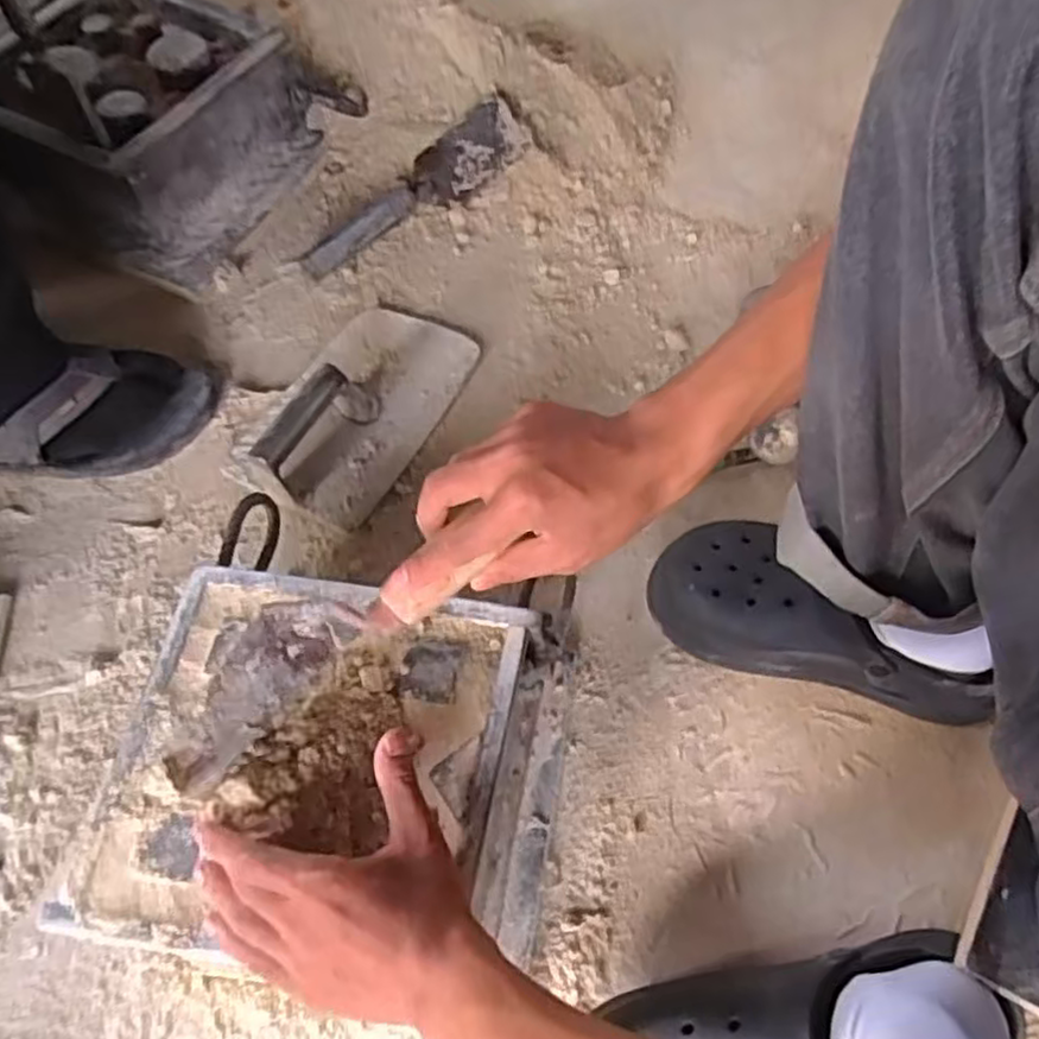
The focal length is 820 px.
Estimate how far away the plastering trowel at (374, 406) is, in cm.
71.1
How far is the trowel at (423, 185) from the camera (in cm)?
83.0
